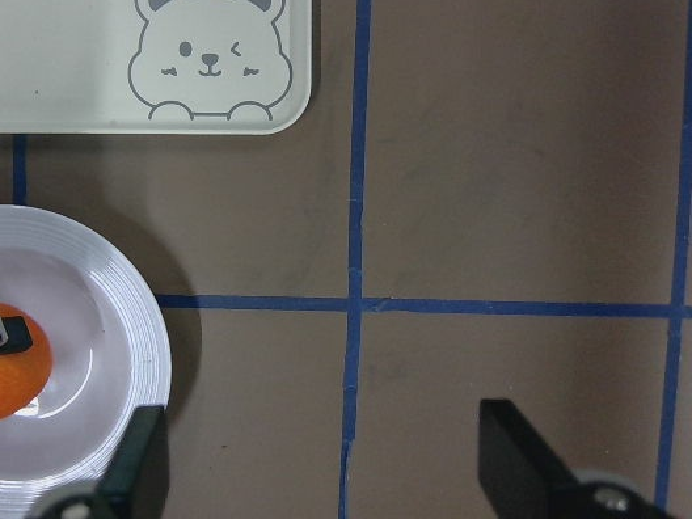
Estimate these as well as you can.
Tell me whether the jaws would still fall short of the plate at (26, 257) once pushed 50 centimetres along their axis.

no

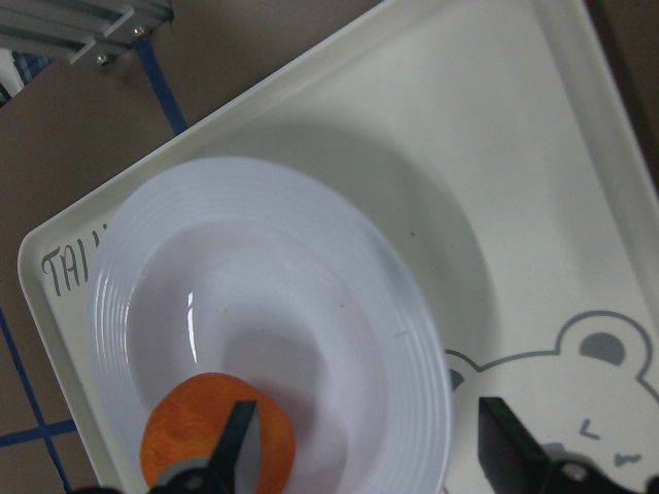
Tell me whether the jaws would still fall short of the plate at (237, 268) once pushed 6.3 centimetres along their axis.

yes

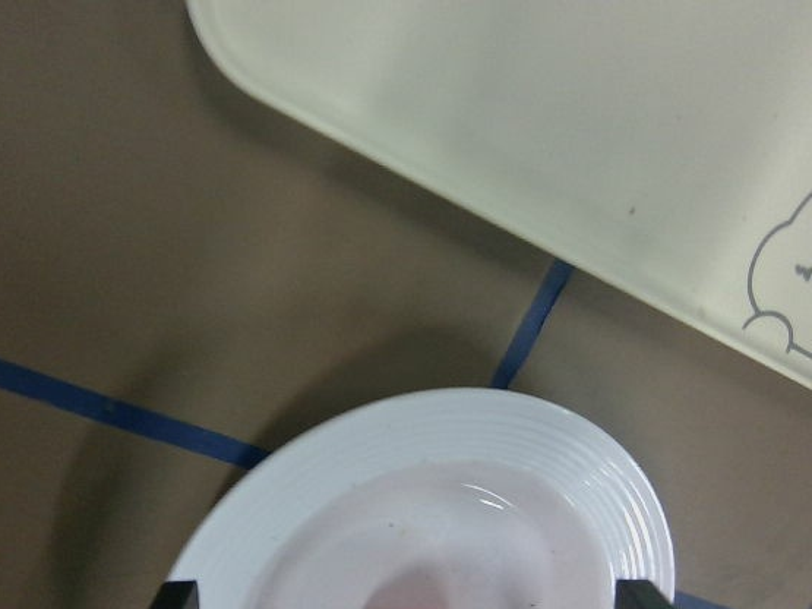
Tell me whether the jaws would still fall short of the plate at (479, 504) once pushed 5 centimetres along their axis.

yes

